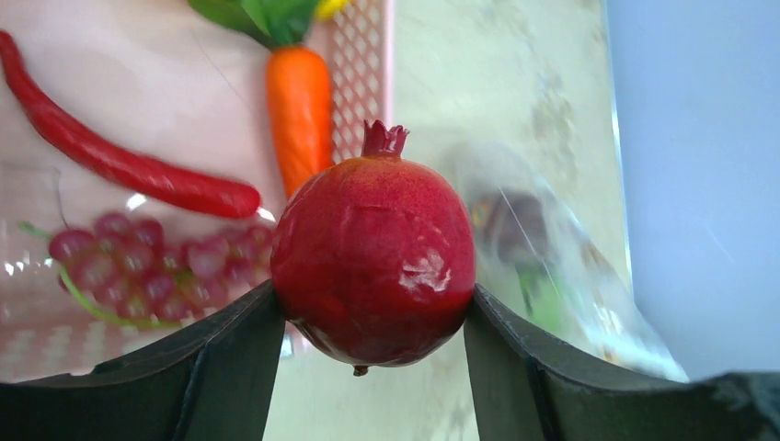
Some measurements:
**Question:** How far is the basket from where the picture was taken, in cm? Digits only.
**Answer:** 25.0

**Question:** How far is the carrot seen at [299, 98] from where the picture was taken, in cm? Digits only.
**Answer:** 26.1

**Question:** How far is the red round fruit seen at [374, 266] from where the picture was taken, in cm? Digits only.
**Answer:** 11.0

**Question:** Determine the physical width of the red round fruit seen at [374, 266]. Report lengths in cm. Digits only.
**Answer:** 6.6

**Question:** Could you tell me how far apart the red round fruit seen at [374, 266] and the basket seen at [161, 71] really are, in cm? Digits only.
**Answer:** 22.7

